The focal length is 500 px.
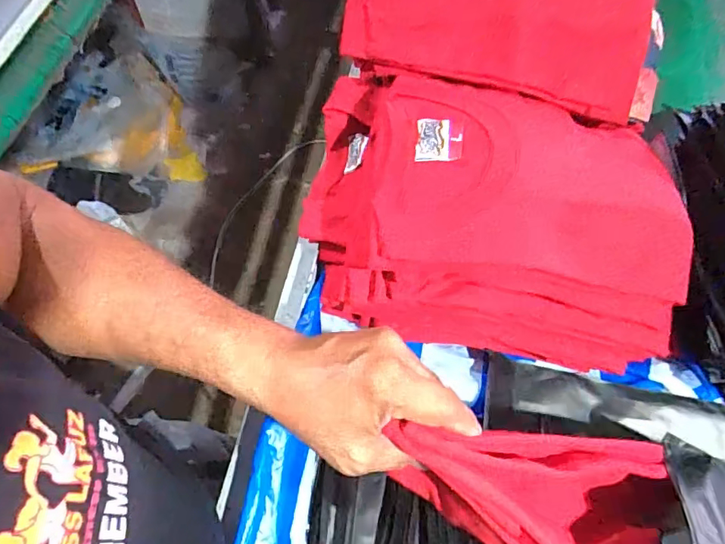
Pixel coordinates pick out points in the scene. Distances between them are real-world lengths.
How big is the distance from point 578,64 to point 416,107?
0.163 meters

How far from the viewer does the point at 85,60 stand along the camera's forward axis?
155.3 cm

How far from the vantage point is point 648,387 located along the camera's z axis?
47.3 cm

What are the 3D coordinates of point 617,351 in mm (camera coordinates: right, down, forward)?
(233, 73, 458)

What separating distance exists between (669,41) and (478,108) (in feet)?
1.513

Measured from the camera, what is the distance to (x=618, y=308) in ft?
1.409

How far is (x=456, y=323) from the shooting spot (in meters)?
0.455

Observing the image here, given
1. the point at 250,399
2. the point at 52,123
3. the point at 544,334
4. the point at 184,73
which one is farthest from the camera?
the point at 184,73

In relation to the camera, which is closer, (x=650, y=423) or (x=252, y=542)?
(x=252, y=542)

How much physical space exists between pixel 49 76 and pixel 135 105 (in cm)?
79.5

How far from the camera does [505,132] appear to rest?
0.436m

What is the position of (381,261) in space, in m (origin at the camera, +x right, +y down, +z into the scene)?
(0.016, -0.009, 0.412)

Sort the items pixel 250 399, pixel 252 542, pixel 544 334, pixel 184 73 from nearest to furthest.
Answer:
pixel 250 399 < pixel 252 542 < pixel 544 334 < pixel 184 73

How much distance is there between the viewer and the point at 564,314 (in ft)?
1.425

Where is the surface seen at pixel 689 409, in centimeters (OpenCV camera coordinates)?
(29.6, 12.5, 45.3)

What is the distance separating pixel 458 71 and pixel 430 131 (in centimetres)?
9.1

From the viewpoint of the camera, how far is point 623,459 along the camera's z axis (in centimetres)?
36.0

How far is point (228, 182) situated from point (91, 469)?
5.317 feet

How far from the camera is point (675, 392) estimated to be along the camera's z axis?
0.468 meters

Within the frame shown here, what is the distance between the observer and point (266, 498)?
426mm

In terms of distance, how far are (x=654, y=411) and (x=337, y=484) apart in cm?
29.5

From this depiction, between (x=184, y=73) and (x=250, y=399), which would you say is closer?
(x=250, y=399)

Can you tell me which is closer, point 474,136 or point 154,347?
point 154,347
